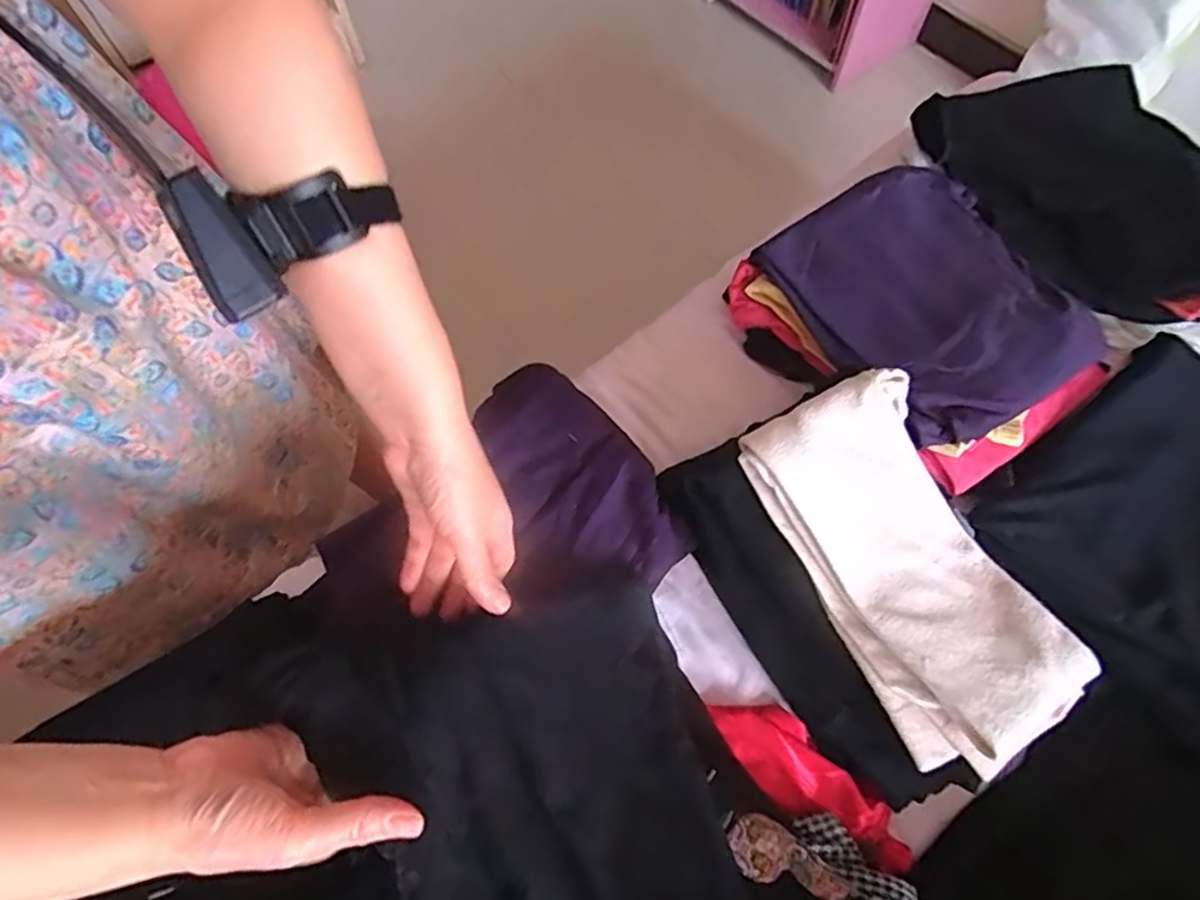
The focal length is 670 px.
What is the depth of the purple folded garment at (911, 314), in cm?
56.2
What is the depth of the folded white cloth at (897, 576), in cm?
43.9
